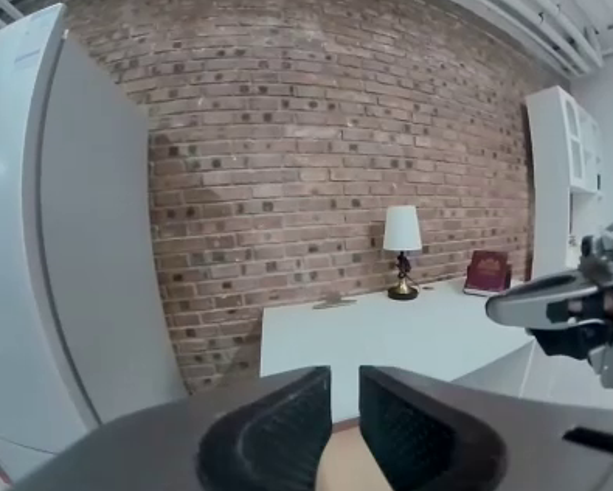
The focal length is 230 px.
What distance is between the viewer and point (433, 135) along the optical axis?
3.242 feet

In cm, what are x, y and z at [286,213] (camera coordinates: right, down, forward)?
(-8.0, -12.5, 91.7)

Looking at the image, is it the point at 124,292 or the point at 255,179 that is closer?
the point at 124,292

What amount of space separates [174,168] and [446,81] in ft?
4.537

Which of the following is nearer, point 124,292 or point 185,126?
point 124,292

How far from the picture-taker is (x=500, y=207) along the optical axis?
111.1 centimetres

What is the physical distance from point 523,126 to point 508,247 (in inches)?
34.85

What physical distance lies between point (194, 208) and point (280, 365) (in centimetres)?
64.3

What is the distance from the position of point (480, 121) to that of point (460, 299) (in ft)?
3.417

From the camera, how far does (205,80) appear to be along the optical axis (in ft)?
2.636

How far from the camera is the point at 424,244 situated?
1.038 m

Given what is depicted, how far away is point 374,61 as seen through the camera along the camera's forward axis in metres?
0.899

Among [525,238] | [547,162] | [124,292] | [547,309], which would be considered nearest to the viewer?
[547,309]

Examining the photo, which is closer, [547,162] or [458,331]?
[458,331]

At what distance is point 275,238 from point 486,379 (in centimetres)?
101.3

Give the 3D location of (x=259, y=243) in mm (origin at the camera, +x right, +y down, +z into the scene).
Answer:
(-182, -9, 912)

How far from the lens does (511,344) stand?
45.0 centimetres

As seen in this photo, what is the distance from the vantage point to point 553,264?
38.67 inches

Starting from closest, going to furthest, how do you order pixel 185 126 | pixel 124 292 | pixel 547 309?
pixel 547 309 < pixel 124 292 < pixel 185 126

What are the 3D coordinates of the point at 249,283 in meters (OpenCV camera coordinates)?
(-0.229, 0.150, 0.920)

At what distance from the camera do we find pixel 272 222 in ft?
2.991

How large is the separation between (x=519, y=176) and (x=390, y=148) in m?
1.019

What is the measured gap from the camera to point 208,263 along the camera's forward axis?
0.887 metres
